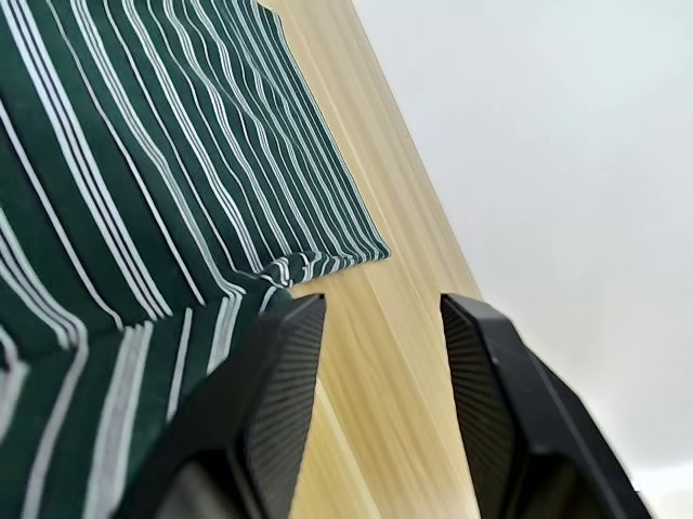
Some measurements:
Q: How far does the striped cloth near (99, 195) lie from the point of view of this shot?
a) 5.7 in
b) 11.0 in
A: a)
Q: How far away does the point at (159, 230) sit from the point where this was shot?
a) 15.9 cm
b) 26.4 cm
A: a)
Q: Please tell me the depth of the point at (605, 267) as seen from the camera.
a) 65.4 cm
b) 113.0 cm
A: a)
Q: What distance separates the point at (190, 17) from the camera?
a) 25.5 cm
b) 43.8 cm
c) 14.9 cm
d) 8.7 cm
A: a)
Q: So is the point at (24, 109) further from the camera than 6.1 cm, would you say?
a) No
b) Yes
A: b)
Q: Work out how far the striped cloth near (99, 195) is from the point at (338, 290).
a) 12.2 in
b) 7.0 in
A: b)
